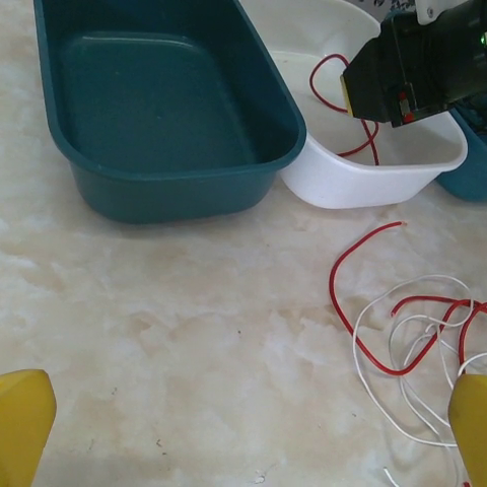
Operator: How far the fingers are from the white tray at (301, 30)?
Robot: Roughly 439 mm
